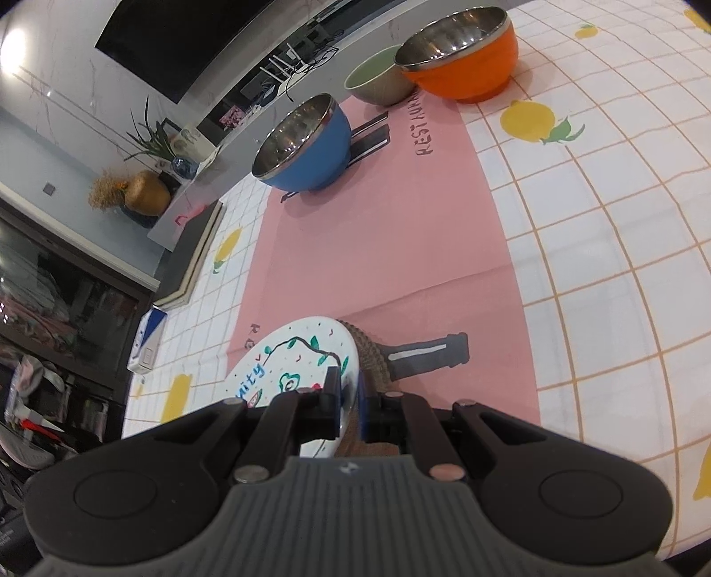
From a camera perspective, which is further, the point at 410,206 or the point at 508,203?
the point at 410,206

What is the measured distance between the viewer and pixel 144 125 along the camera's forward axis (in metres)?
1.567

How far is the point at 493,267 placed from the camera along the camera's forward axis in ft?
0.621

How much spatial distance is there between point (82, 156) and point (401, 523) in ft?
9.230

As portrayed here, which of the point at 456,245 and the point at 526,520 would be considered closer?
the point at 526,520

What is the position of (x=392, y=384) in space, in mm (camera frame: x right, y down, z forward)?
(26, 52, 199)

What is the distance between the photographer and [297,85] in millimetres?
1271

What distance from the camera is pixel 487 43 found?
190mm

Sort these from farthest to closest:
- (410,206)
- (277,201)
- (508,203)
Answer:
(277,201) > (410,206) > (508,203)

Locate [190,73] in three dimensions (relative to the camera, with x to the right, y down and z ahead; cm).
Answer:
(-82.1, -116.6, 128.4)

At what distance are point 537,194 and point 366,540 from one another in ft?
0.715

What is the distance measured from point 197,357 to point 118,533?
1.307 ft

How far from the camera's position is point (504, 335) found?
0.167 meters

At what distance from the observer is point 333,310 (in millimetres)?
266

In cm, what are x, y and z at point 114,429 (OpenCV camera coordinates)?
(-150.5, 83.9, 162.8)

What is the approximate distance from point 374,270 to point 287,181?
0.501ft

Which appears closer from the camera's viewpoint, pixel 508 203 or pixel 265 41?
pixel 508 203

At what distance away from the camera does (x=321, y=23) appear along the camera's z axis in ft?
3.921

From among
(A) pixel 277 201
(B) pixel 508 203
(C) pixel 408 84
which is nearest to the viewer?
(B) pixel 508 203

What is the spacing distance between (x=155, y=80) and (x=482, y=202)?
1.905 metres

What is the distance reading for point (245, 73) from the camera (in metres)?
1.406

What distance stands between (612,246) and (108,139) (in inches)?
100.47

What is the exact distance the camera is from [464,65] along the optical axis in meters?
0.212
